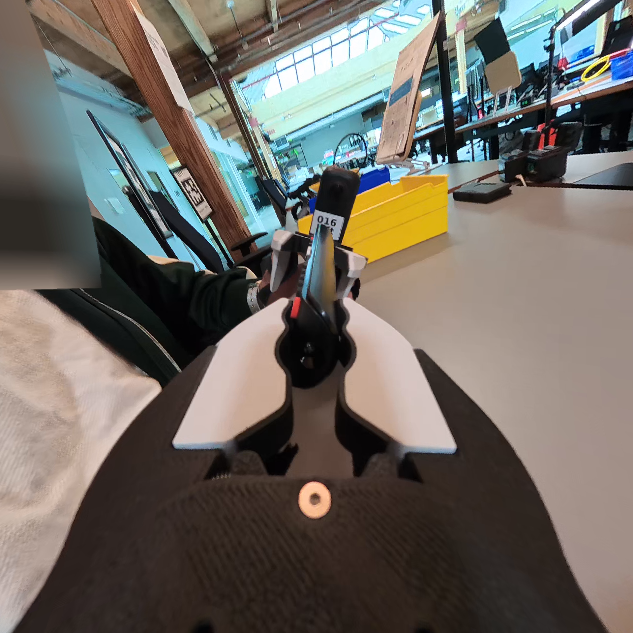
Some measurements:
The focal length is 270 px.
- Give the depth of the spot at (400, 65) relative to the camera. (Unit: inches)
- Approximately 46.6 inches.
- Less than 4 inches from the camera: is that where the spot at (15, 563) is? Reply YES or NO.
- NO.
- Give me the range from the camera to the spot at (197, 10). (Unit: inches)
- I'd estimate 148.9 inches.
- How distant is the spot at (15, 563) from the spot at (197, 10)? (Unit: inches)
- Approximately 235.2 inches.
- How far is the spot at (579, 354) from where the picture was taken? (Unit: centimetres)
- 21.4 centimetres from the camera.
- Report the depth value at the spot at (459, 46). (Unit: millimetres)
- 4951 millimetres.
